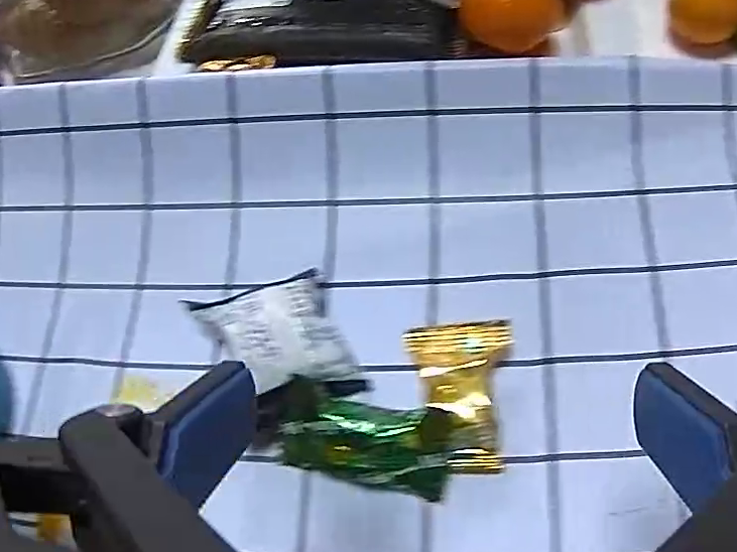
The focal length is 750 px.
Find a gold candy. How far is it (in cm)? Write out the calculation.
Position in the image: (457, 359)
Endpoints: (456, 323), (469, 473)
Size in pixels = √((469 − 456)² + (473 − 323)²) = 151 px
Physical size ≈ 5.1 cm
Distance = focal length × physical size / size in pixels = 750 × 5.1 / 151 = 25.3 cm
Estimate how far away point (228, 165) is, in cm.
30.5
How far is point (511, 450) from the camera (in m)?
0.236
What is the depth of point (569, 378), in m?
0.250
